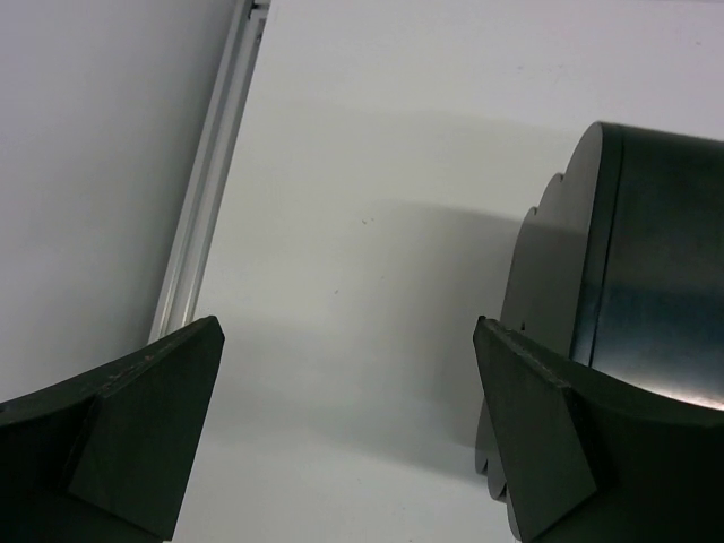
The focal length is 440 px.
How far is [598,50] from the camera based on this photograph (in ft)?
1.312

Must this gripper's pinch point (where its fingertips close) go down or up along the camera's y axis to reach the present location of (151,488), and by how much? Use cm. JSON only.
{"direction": "down", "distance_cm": 3.1}

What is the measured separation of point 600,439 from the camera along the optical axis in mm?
72

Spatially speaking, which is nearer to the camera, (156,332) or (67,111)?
(67,111)

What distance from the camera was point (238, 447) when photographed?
36.0 cm

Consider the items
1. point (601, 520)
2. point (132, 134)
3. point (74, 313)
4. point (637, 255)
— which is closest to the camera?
point (601, 520)

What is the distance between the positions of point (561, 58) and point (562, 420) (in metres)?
0.413

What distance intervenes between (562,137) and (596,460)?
1.217ft

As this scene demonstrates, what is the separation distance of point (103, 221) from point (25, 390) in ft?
0.497

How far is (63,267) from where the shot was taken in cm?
36.1

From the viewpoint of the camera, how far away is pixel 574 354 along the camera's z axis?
0.569ft

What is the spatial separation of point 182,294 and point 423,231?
0.743 feet

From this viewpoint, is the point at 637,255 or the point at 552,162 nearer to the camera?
the point at 637,255

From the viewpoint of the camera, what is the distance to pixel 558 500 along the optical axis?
88mm

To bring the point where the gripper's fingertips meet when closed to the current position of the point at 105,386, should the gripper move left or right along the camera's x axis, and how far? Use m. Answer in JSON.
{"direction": "left", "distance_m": 0.045}

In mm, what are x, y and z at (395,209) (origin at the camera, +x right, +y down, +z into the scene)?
(25, -54, 388)

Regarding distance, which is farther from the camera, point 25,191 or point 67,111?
point 67,111

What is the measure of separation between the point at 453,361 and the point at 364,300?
3.45 inches

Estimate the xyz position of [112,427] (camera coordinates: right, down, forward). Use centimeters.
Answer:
(-4.9, 3.0, 8.5)

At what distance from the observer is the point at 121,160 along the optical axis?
1.336ft

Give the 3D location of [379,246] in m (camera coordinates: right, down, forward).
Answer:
(0.011, -0.022, 0.383)

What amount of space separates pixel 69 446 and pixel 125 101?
0.412 meters

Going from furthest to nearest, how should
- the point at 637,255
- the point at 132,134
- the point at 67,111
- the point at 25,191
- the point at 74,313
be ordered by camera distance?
the point at 132,134 > the point at 74,313 > the point at 67,111 > the point at 25,191 > the point at 637,255

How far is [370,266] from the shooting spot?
0.380 meters

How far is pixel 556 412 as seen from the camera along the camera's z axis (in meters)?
0.089

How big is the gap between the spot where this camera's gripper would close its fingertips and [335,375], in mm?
225

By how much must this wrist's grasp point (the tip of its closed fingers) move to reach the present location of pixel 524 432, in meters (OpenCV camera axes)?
(0.045, 0.020, -0.043)
